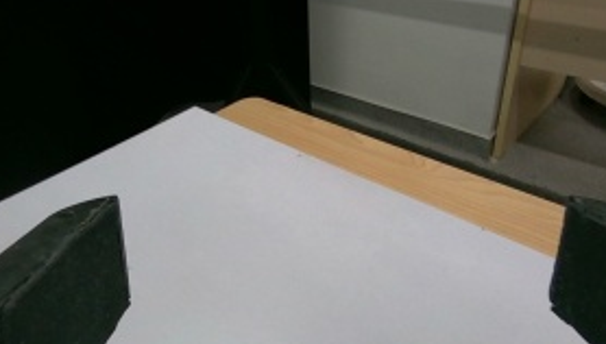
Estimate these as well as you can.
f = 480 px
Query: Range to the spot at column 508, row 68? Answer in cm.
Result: 136.9 cm
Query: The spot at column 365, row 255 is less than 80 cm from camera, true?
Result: Yep
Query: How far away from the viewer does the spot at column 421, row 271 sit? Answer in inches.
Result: 14.5 in
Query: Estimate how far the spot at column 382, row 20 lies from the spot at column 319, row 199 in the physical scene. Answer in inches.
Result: 48.8 in
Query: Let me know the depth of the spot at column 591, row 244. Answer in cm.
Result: 7.5 cm
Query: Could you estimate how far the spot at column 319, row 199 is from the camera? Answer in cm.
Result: 45.5 cm
